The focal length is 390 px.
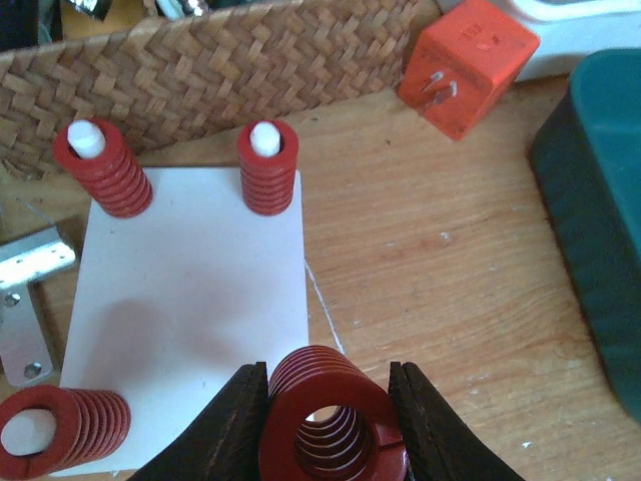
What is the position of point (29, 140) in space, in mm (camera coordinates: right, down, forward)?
(-157, -55, 203)

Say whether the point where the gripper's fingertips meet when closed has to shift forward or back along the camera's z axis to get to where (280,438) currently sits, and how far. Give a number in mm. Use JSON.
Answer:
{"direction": "back", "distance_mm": 19}

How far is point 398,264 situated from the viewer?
0.799ft

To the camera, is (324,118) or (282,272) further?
(324,118)

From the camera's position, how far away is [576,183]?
9.10 inches

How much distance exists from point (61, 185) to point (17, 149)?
3.5 centimetres

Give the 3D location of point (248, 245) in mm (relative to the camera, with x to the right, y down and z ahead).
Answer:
(-44, 0, 221)

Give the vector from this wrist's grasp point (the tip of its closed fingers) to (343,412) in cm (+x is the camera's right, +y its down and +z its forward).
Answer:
(0.3, 1.0, 0.5)

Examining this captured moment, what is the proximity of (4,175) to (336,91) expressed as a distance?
0.699ft

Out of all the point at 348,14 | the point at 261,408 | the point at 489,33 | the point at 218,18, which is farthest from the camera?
the point at 489,33

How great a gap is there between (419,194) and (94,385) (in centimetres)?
21.6

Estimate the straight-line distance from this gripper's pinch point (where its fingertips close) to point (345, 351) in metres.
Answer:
0.127

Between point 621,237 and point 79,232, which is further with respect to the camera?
point 79,232

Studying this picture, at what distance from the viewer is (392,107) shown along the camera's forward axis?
292mm

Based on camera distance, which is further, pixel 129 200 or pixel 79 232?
pixel 79 232

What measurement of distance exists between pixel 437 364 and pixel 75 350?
190mm

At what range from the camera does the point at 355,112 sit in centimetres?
28.6

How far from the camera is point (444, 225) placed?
25.8 centimetres

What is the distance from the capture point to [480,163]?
28.1cm

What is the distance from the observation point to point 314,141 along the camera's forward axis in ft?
0.893

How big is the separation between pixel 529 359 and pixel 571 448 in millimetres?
50

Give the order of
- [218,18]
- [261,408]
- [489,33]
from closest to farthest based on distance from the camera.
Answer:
[261,408] < [218,18] < [489,33]

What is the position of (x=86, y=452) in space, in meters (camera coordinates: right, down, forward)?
(-0.090, 0.078, 0.145)

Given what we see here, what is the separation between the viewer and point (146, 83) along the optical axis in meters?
0.201

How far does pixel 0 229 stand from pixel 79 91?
10.0 cm

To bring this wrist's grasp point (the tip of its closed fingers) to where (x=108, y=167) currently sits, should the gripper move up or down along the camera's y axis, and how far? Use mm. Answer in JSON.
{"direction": "up", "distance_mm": 69}

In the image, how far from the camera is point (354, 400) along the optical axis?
8.0cm
